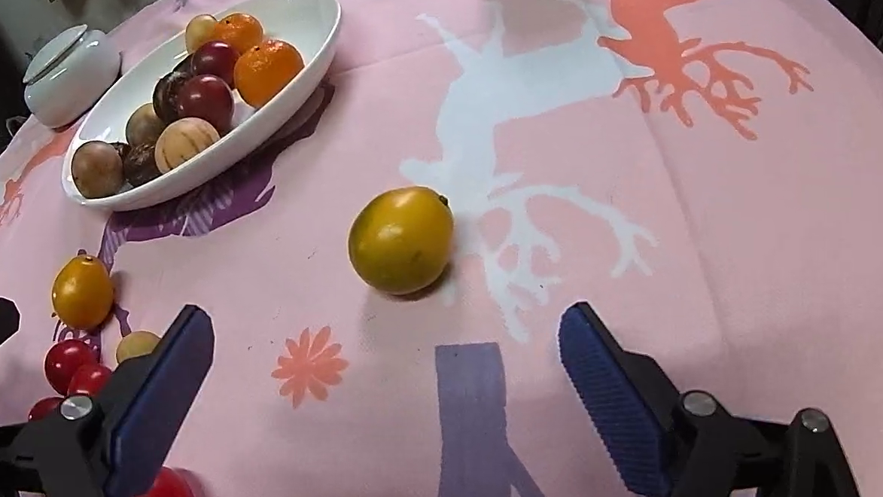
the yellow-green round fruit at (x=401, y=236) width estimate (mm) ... 38
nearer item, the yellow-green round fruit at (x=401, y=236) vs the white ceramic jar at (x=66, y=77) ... yellow-green round fruit
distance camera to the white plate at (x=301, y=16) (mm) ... 362
